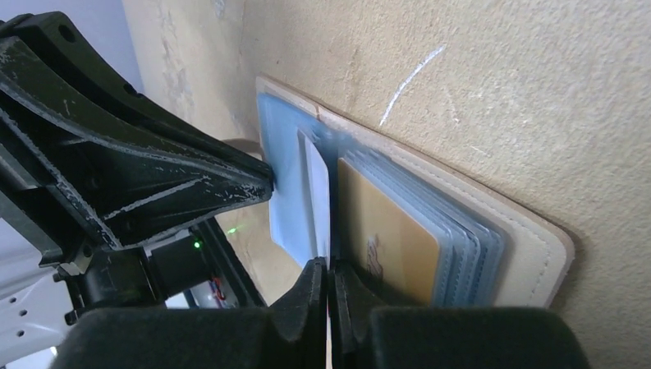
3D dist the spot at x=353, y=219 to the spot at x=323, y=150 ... 3.2 centimetres.
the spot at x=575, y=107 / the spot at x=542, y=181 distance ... 1.8 centimetres.
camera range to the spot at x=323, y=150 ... 14.8 centimetres.
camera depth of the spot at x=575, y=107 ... 7.0 centimetres.
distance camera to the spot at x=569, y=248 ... 7.9 centimetres.
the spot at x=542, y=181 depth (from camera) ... 8.1 centimetres.
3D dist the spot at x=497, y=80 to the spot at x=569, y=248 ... 4.2 centimetres.
